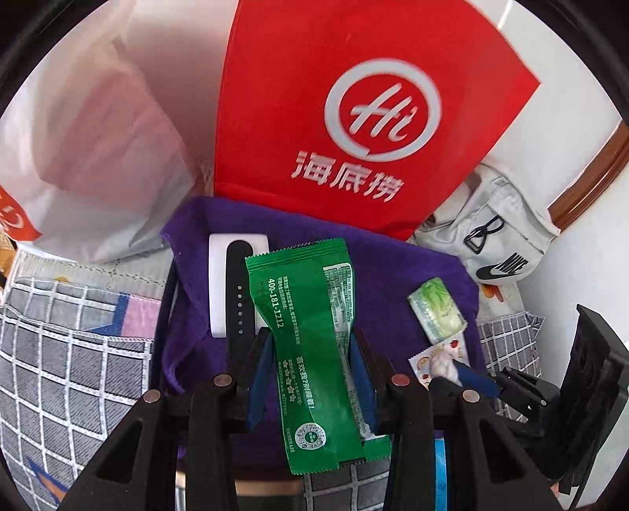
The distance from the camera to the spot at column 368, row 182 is 19.4 cm.
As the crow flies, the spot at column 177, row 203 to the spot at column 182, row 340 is 11.7 cm.
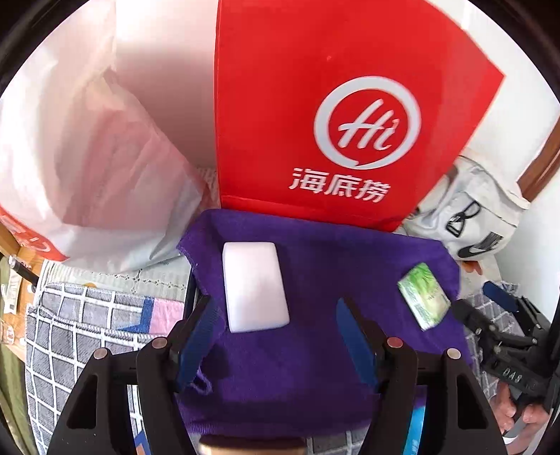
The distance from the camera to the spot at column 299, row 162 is 17.4 cm.
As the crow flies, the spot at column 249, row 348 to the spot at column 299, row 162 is 17.0 cm.
